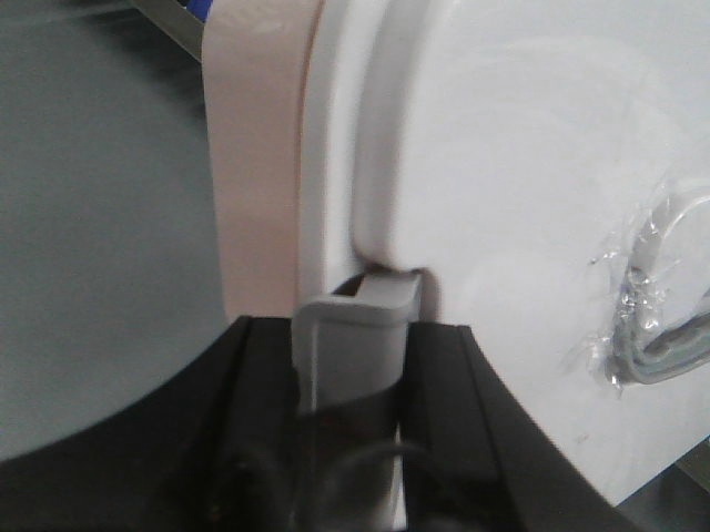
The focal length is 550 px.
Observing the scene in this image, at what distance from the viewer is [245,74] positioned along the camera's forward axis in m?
0.10

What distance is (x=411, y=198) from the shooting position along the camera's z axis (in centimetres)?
10.4

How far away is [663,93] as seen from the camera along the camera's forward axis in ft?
0.47

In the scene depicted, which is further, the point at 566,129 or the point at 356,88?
the point at 566,129

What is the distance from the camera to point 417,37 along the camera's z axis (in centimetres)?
9.3

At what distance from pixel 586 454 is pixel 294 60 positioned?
8.13 inches

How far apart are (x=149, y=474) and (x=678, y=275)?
183 millimetres

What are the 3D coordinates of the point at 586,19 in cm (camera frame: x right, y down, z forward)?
(5.1, -4.7, 11.5)

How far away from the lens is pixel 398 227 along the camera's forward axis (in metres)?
0.10

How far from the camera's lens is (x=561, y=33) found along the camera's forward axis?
113 millimetres

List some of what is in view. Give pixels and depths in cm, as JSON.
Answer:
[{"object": "grey handle", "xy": [355, 331], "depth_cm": 9.7}, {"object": "white bin", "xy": [500, 167], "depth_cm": 12.1}]

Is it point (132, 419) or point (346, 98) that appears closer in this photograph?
point (132, 419)

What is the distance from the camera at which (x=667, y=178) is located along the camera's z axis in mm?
166

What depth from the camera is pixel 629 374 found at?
0.656 ft

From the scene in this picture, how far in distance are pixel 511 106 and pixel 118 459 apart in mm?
95

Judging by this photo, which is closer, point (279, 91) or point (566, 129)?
point (279, 91)

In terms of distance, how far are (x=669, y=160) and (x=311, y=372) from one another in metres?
0.13

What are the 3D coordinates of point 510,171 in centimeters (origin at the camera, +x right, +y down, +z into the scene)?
(3.8, -1.6, 12.5)
